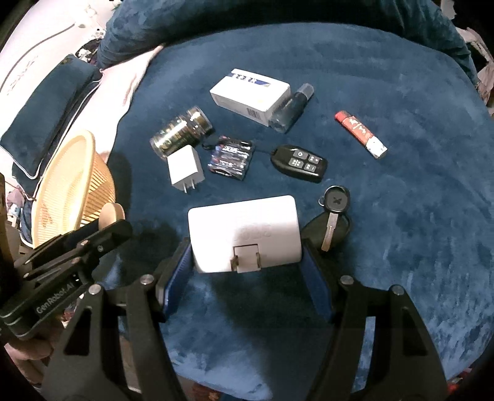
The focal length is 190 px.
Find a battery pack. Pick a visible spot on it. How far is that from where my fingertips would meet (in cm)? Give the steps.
Where the fingertips would meet: at (246, 249), depth ~ 12.9 cm
Battery pack: at (232, 159), depth ~ 23.0 cm
Ahead = object depth - fingertip depth = 23.0 - 12.9 = 10.1 cm
Right of the fingertips ~ -1.6 cm
Down from the fingertips ~ -8.3 cm
Distance = sqrt(ahead**2 + right**2 + down**2) = sqrt(10.1**2 + (-1.6)**2 + (-8.3)**2) = 13.2 cm
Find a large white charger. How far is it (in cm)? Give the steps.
Location: (245, 232)
Edges: (191, 244), (299, 229)
Span in the image = sqrt((299 - 191)**2 + (244 - 229)**2) = 109 px
True span ~ 6.4 cm
Depth = focal length * true span / span in the image = 190 * 6.4 / 109 = 11.2 cm
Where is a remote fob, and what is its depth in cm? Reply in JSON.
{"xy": [298, 163], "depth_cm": 20.1}
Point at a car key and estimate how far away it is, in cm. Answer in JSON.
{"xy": [332, 216], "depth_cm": 17.6}
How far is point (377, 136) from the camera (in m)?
0.196
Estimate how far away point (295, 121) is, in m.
0.239
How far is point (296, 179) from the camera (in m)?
0.211
